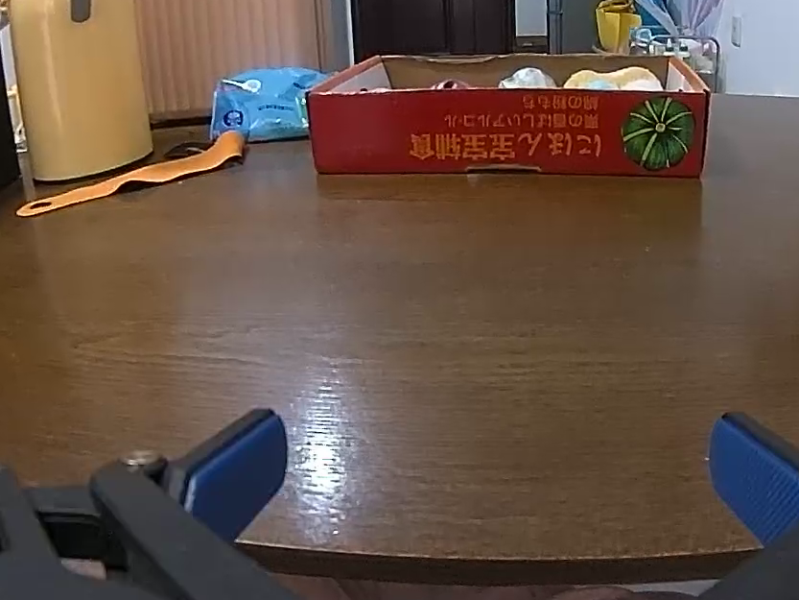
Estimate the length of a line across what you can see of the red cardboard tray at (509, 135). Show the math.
Real size ≈ 32.6 cm
Edge pixels: (308, 113), (710, 117)
Size in pixels = √((710 − 308)² + (117 − 113)²) = 402 px
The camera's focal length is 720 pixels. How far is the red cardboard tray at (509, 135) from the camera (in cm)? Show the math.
Depth = focal length × real size / size in pixels = 720 × 32.6 / 402 = 58.4 cm
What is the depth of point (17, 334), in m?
0.339
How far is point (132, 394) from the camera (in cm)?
29.0
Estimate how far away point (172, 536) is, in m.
0.069
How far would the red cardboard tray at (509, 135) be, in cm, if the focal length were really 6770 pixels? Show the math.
Depth = focal length × real size / size in pixels = 6770 × 32.6 / 402 = 549.0 cm
